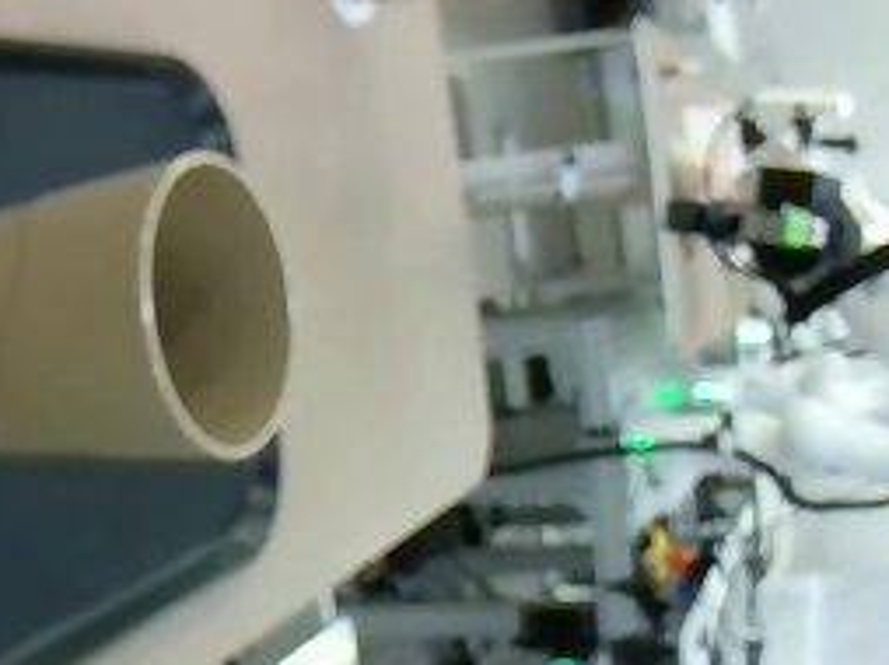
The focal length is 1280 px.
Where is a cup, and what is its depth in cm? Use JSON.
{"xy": [96, 320], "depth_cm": 32.4}
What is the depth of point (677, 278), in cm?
194.7
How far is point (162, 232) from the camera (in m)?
0.39
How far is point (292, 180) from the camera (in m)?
0.75
